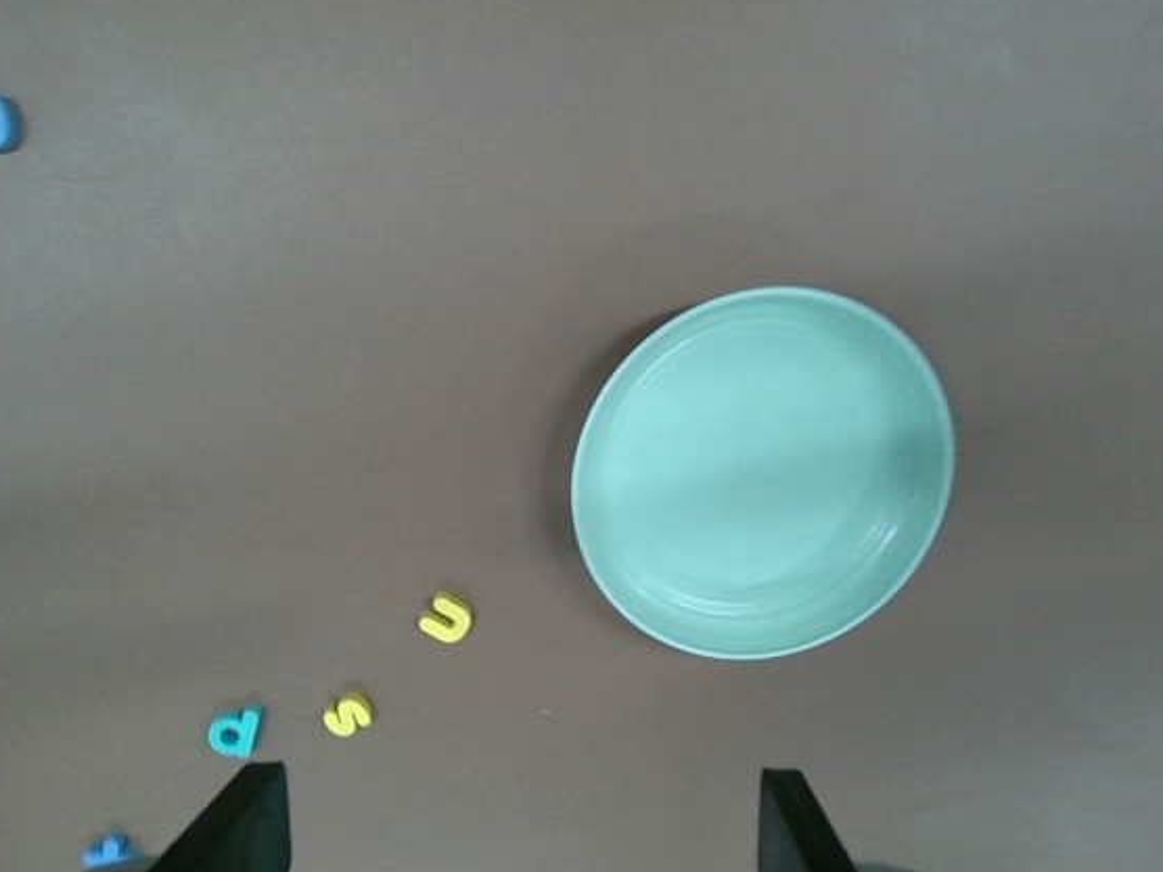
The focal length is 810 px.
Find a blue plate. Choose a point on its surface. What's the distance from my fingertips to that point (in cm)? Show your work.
Where the fingertips would meet: pixel (531, 787), depth ≈ 16.4 cm
Blue plate: pixel (768, 456), depth ≈ 42.9 cm
Forward = object depth − fingertip depth = 42.9 − 16.4 = 26.5 cm
Right of the fingertips ≈ 10.8 cm
Down from the fingertips ≈ -7.9 cm
Distance = √(forward² + right² + down²) = √(26.5² + 10.8² + (-7.9)²) = 29.7 cm
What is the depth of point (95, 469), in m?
0.405
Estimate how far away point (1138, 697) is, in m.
0.503
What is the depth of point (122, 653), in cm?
43.8
